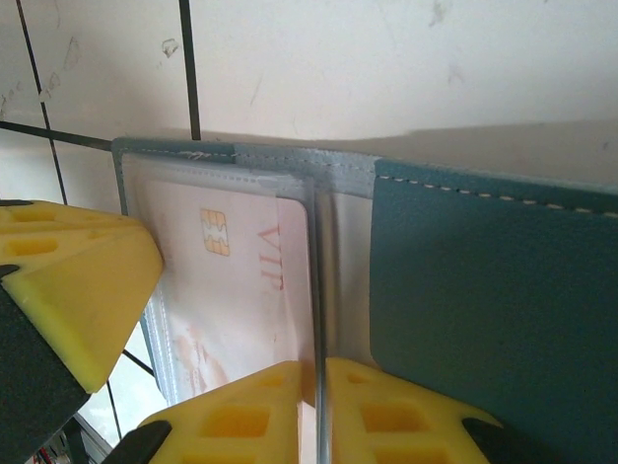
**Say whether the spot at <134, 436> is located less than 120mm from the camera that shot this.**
Yes

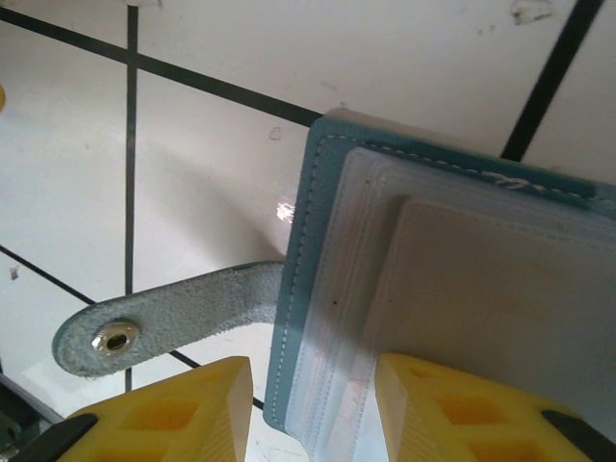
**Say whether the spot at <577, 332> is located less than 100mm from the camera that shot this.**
Yes

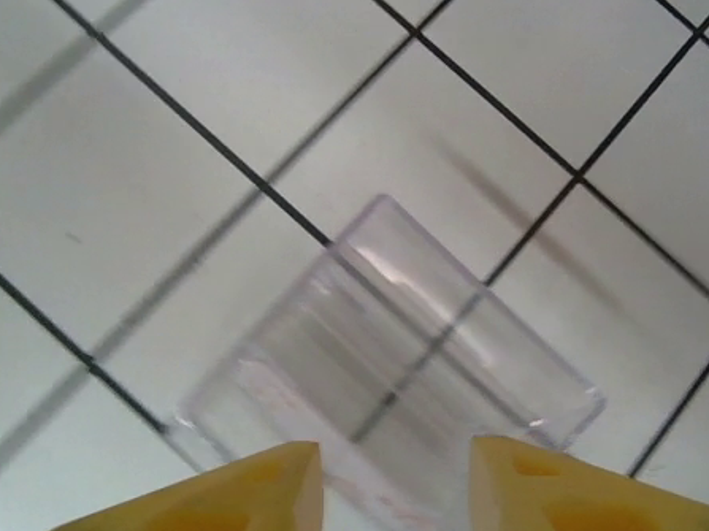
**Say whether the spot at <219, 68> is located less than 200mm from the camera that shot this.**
No

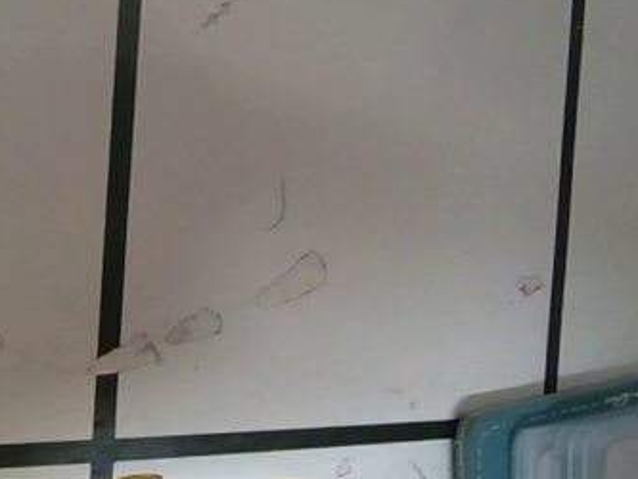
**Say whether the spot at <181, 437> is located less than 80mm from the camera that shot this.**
No

